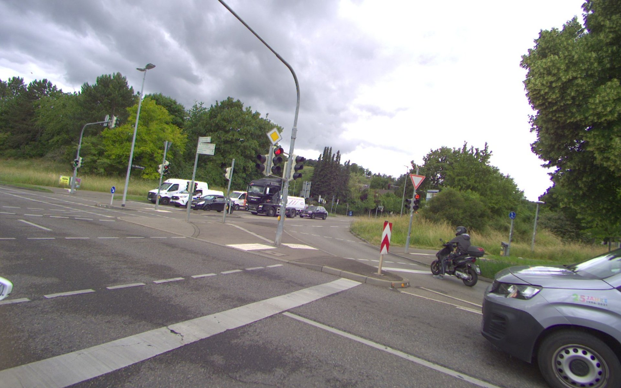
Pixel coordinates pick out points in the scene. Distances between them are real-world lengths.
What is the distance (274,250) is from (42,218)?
24.8 ft

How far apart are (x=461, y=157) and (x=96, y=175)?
46849mm

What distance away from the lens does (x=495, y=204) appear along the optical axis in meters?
30.4

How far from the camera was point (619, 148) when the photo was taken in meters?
7.87

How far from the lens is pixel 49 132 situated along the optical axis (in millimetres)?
47147

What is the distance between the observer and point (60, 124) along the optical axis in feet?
165

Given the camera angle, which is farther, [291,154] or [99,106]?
[99,106]

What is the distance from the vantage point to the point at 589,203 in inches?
418

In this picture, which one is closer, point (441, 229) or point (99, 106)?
point (441, 229)

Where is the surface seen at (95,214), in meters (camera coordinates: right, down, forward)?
(-9.09, 0.49, 13.44)

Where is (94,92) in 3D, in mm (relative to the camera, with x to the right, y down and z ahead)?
(-30638, -14953, 45076)

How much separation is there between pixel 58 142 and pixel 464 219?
63.5 metres

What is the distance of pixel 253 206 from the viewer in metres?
31.8

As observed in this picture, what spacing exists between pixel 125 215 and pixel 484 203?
29.0 meters

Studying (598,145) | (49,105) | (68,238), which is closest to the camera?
(68,238)

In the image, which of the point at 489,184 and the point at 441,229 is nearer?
the point at 441,229

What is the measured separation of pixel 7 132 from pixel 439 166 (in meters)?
68.1

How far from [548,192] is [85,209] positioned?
52541mm

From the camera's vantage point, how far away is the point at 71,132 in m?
45.6

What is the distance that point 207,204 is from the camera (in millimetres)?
26211

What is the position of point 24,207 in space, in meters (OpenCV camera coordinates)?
(-11.45, 0.18, 12.73)

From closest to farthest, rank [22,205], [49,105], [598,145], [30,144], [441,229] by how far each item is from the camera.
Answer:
[598,145], [22,205], [441,229], [49,105], [30,144]

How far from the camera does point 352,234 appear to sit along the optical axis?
23.2m
